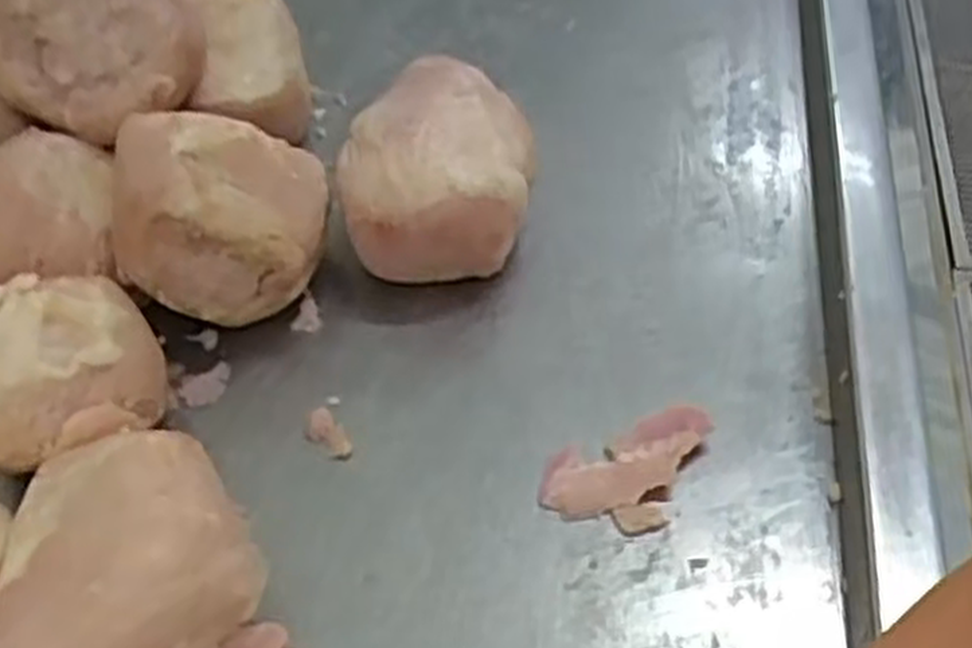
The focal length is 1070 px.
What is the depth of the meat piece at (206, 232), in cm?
67.2
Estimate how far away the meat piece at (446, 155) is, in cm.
71.8
